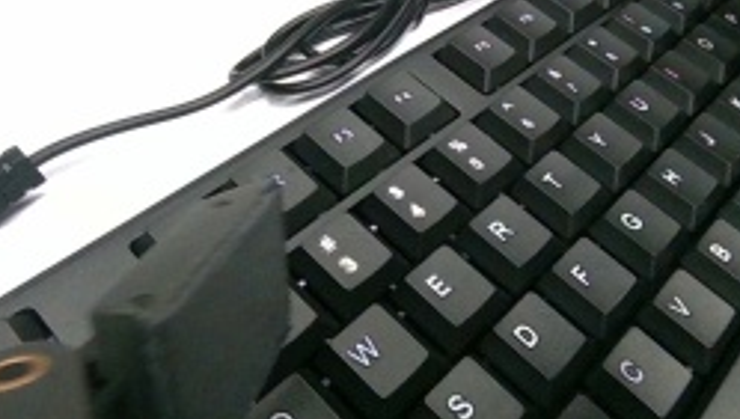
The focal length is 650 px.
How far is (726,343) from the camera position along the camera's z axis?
12.5 centimetres

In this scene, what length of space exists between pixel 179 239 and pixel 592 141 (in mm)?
105

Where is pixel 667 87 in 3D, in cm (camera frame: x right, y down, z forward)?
(8.0, -3.3, 16.3)

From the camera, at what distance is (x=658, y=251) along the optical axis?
0.435ft

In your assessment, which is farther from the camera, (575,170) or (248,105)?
(248,105)

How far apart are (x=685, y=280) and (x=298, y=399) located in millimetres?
81

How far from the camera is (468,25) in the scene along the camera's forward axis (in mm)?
176

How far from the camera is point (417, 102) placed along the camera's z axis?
0.153m

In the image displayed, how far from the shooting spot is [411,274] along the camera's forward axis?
12.7cm

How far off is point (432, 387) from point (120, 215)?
85mm

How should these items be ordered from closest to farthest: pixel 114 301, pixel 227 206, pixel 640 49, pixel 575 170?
pixel 114 301
pixel 227 206
pixel 575 170
pixel 640 49

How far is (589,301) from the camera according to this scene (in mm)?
126

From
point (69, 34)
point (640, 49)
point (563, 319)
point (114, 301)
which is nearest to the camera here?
point (114, 301)

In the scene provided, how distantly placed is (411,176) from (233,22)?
0.093 m

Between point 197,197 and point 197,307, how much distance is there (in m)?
0.066

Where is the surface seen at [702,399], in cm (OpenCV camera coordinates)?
(6.4, 3.7, 11.8)

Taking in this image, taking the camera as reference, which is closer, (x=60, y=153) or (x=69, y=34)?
(x=60, y=153)

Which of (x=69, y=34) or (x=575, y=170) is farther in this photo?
(x=69, y=34)

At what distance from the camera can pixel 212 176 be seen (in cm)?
14.1

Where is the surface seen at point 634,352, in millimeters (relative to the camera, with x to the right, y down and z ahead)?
(51, 28, 120)

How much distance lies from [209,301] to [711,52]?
0.530ft

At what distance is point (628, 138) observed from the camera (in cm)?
15.0

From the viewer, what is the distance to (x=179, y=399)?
6.7 centimetres
